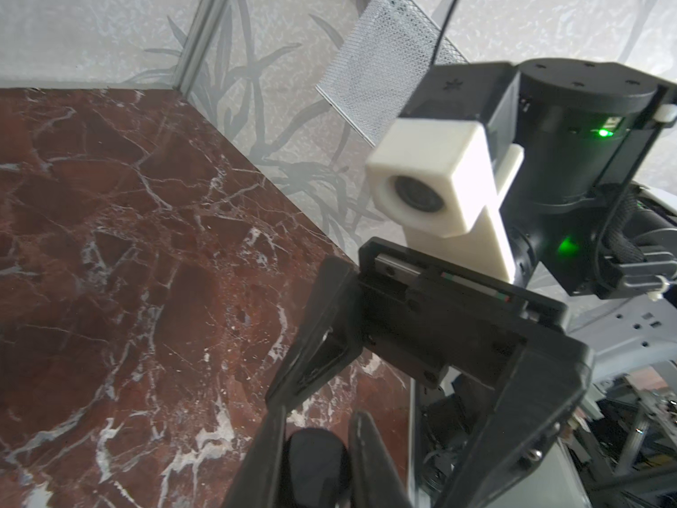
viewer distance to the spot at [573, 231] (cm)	20.5
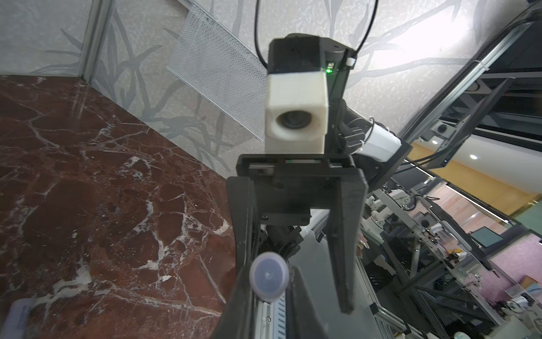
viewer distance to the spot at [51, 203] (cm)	32.3
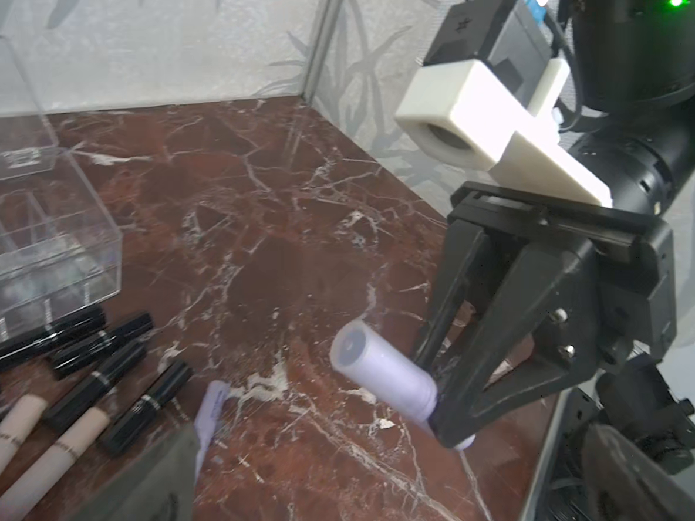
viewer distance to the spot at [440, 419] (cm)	15.2
